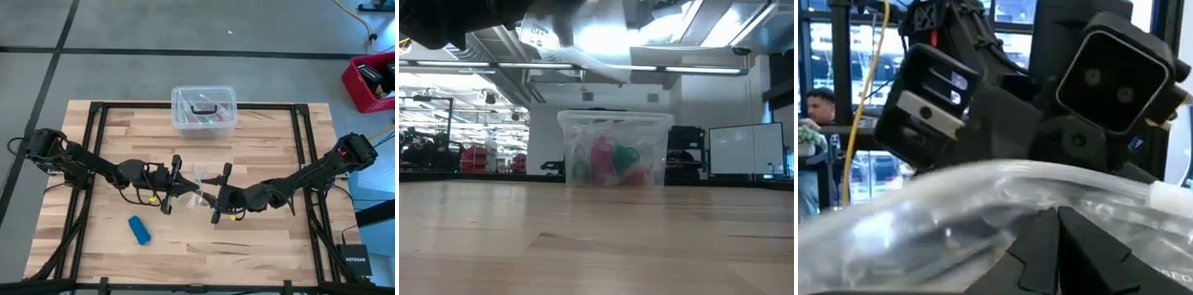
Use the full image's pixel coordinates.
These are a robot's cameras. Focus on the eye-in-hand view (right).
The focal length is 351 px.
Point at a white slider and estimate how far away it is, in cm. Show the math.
Pixel: (1173, 195)
Edges: (1169, 213), (1176, 185)
Span in the image = √((1176 − 1169)² + (213 − 185)²) = 29 px
Actual span ≈ 1.3 cm
Depth = focal length × actual span ÷ span in the image = 351 × 1.3 ÷ 29 = 15.7 cm
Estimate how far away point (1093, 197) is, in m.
0.14
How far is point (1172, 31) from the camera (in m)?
0.53
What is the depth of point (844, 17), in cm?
95.7
